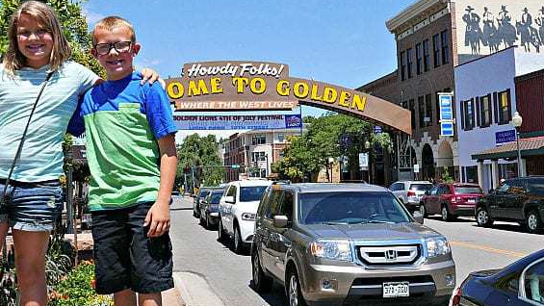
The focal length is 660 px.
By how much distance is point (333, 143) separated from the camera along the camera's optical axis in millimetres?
56854

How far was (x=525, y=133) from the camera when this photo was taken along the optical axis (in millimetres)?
32214

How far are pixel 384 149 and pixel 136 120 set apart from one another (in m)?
48.8

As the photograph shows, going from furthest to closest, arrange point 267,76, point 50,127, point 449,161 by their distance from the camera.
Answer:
point 449,161 → point 267,76 → point 50,127

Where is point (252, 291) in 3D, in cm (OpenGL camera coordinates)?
(-30, -219, -1053)

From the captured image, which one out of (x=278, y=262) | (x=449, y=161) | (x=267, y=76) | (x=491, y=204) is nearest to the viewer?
(x=278, y=262)

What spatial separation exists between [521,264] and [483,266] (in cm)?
889

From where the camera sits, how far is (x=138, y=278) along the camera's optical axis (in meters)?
3.83

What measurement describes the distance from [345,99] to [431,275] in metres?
27.6

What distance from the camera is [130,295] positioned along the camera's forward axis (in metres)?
4.11

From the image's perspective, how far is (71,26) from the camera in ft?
23.8

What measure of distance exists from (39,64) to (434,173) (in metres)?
41.2

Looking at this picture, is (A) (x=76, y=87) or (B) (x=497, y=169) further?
(B) (x=497, y=169)

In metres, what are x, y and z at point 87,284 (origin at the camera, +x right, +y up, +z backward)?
(-2.27, -1.62, -8.27)

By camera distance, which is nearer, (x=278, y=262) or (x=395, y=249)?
(x=395, y=249)

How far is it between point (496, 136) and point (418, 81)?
1114 centimetres

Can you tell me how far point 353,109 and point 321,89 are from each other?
235cm

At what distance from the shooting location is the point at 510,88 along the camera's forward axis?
110 feet

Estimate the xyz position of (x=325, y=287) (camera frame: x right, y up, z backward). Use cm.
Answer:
(58, -145, -713)

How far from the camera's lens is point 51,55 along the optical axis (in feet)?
13.1

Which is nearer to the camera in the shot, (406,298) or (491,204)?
(406,298)

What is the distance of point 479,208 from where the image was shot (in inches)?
936

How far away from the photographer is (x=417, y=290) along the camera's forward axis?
7149 mm
